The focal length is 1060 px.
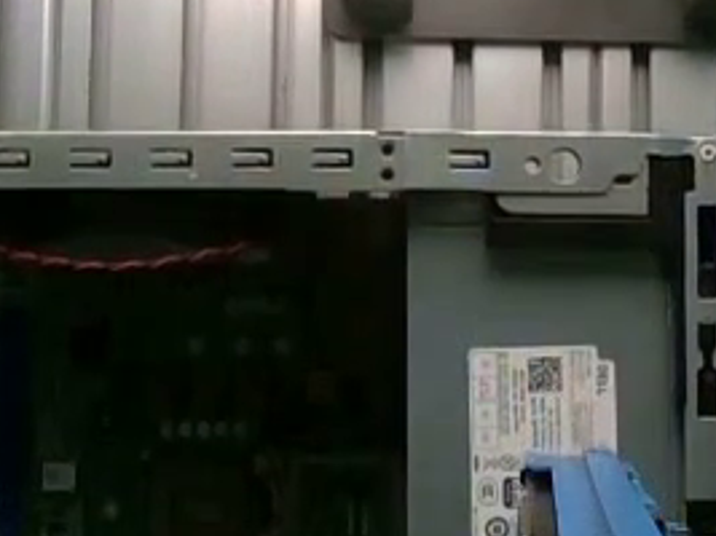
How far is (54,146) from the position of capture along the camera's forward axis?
12.10 inches

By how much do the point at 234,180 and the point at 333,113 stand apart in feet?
0.59

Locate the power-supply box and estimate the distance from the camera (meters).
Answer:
(537, 432), 0.302 meters

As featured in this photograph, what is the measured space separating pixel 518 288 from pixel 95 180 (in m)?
0.12

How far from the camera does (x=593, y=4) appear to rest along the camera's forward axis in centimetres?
45.9

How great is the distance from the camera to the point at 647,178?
0.29m

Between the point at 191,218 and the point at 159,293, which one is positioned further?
the point at 159,293

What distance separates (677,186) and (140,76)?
0.894 feet

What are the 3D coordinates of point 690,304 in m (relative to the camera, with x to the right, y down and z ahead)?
(0.094, 0.010, 0.290)

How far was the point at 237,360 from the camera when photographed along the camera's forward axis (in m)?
0.45

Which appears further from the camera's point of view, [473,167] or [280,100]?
[280,100]

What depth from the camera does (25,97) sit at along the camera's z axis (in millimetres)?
491

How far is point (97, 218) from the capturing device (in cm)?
31.8

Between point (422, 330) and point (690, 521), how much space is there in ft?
0.31

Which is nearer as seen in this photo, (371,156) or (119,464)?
(371,156)

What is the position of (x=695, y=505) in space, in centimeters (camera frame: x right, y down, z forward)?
(9.5, 6.7, 28.8)

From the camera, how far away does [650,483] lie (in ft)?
0.95

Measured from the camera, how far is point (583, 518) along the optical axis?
0.16 m
